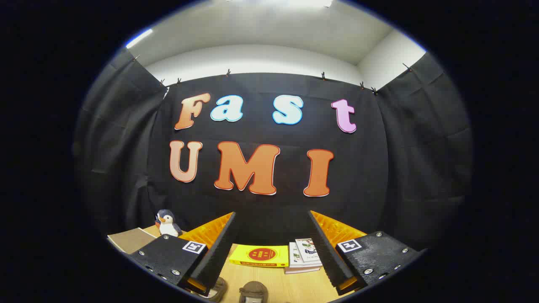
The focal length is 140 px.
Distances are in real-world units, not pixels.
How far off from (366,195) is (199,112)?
133.7 cm

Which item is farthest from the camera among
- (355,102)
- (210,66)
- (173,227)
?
(210,66)

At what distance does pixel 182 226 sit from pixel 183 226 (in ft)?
0.075

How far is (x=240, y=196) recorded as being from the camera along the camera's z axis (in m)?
0.734

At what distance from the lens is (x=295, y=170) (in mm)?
757

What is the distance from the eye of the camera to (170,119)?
885mm

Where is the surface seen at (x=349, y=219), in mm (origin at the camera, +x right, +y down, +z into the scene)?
(472, 449, 694)

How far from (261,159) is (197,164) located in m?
0.415

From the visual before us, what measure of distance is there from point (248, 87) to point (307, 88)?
43.5 centimetres

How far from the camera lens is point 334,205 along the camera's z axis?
2.351 feet

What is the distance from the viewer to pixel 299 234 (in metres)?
0.678

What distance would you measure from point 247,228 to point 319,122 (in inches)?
33.81

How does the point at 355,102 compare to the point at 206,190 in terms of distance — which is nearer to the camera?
the point at 206,190

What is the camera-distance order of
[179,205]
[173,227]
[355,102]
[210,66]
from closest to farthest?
[173,227] < [179,205] < [355,102] < [210,66]

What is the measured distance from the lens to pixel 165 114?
35.35 inches

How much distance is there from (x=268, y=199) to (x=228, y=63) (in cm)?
156.5

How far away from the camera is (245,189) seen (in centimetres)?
74.2

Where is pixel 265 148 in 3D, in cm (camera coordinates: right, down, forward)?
(-4.9, -5.5, 78.2)

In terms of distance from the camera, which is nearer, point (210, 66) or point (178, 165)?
point (178, 165)

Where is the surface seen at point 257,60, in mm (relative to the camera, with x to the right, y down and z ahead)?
(-175, -1222, 1163)

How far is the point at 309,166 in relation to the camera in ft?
2.500

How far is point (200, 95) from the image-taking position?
91.0cm

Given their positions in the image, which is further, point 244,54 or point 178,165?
point 244,54
